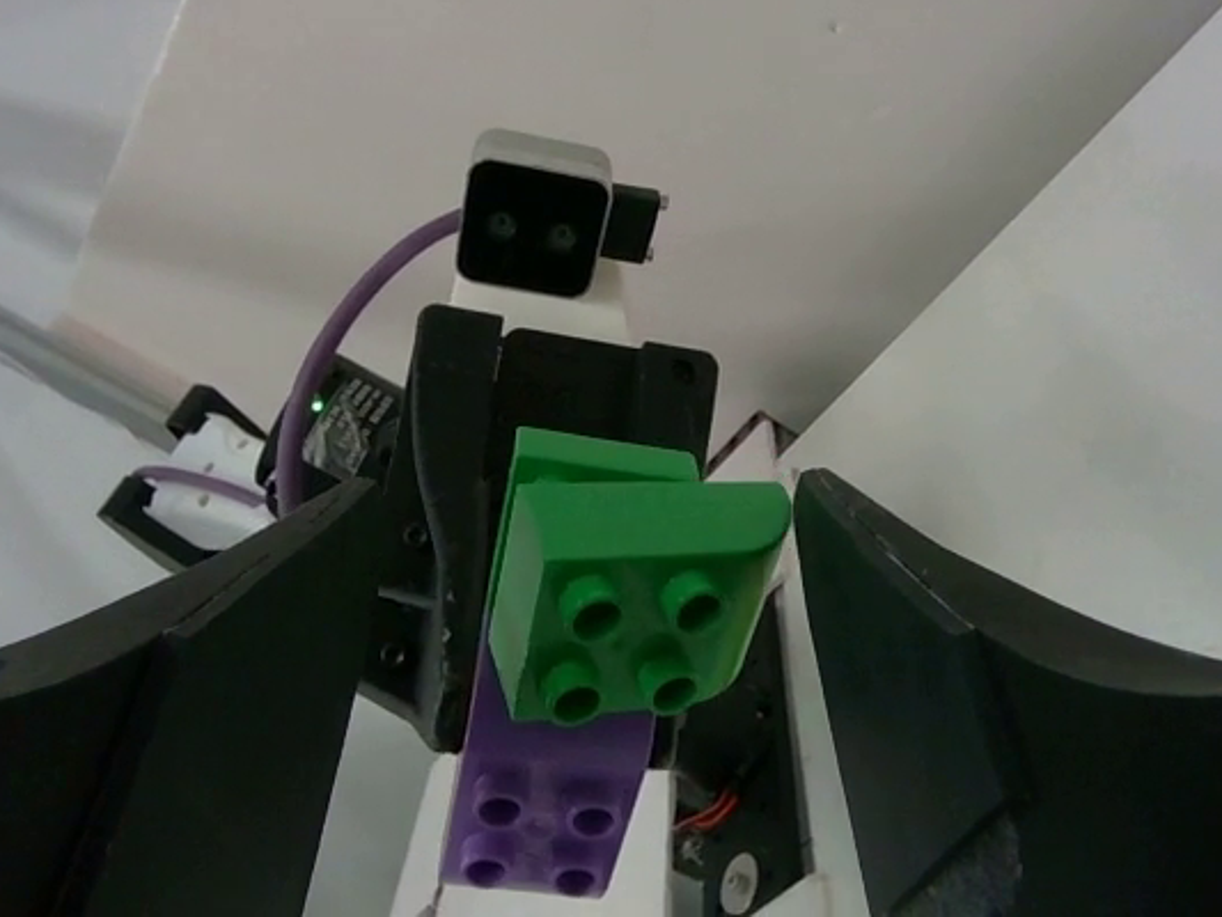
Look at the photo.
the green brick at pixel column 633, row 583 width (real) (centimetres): 4
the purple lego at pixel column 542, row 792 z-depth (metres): 0.15
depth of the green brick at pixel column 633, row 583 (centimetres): 12
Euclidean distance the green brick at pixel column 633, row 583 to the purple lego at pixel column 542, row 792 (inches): 2
